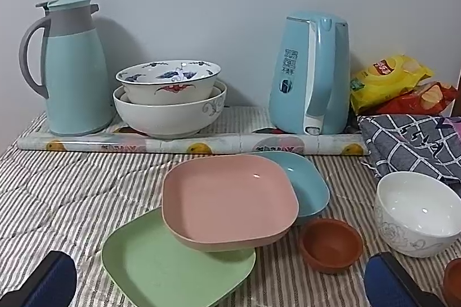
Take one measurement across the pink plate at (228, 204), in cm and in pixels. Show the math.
Actual size ≈ 14.5 cm
Edges: (162, 208), (296, 197)
Apparent size = √((296 − 162)² + (208 − 197)²) = 134 px
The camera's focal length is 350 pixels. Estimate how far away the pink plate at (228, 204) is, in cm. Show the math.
Distance from the camera = focal length × actual size / apparent size = 350 × 14.5 / 134 = 37.9 cm
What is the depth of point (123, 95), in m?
0.593
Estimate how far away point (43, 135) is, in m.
0.575
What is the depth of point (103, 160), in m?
0.534
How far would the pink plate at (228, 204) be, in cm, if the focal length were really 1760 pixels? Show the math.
Distance from the camera = focal length × actual size / apparent size = 1760 × 14.5 / 134 = 190.4 cm
